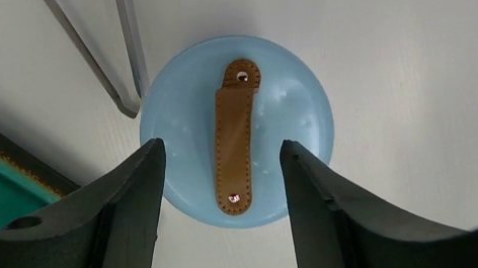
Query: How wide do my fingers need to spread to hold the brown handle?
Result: roughly 0.017 metres
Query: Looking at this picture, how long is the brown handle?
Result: roughly 0.081 metres
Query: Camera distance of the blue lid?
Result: roughly 0.212 metres
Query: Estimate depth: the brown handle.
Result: roughly 0.205 metres
